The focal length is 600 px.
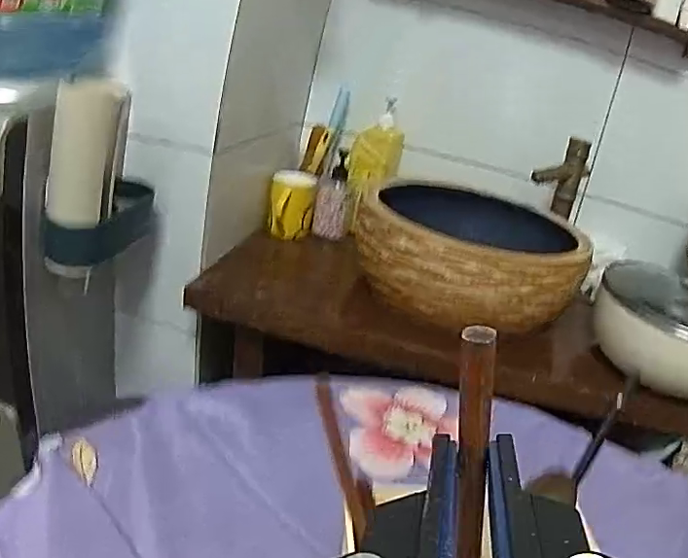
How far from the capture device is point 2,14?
0.613 m

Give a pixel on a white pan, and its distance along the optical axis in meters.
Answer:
(684, 336), 0.701 meters

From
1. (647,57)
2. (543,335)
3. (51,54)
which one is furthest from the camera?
(647,57)

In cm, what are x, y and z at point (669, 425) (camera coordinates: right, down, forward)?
(45.9, 21.2, 74.7)

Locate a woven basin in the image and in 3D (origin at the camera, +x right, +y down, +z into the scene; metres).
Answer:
(470, 263), at (0.167, -0.020, 0.781)

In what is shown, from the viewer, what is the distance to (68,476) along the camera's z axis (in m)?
0.468

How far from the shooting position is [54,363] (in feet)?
2.729

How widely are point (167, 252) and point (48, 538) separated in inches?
22.79

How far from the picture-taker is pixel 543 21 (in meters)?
1.029

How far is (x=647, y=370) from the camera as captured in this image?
756 mm

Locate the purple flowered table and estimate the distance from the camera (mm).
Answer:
[178,526], 450 mm

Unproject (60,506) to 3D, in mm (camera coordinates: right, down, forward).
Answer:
(-247, 183, 438)

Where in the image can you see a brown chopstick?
[470,545]

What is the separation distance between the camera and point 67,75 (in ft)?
2.511

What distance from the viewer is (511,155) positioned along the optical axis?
113.4 centimetres

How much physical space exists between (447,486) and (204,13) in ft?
2.722

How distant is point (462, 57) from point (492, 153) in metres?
0.201

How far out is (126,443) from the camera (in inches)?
20.54

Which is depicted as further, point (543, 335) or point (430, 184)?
point (430, 184)

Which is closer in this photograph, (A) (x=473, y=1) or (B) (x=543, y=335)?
(B) (x=543, y=335)

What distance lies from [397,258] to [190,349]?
39.7cm
